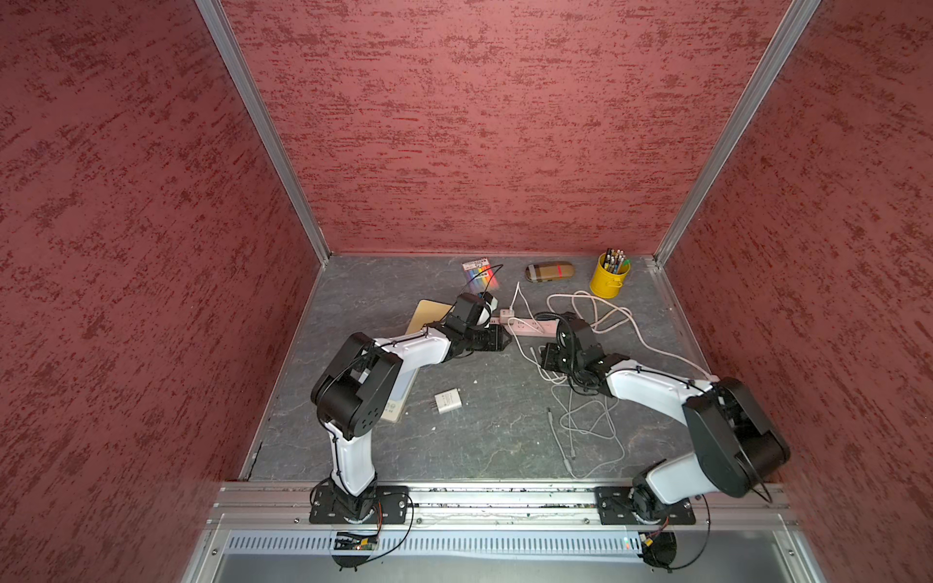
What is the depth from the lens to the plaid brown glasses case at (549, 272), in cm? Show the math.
Physical size ≈ 16.7 cm
Opposite edges: (524, 272), (574, 272)
Size in pixels = 574 − 524 = 50 px
Focal length ≈ 350 px
Depth = focal length × physical size ÷ size in pixels = 350 × 16.7 ÷ 50 = 116.9 cm
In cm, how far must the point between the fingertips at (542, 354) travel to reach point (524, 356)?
6.7
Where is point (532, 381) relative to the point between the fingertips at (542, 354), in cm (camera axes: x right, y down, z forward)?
-2.3, 7.4, 1.1
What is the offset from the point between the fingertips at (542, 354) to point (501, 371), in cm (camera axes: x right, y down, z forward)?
-10.6, 5.1, 2.6
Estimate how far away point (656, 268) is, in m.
1.251
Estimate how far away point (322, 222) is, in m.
1.169
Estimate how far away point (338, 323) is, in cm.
105.5
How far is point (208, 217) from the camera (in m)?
0.733
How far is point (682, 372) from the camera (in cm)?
96.4
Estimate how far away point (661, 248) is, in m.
1.231
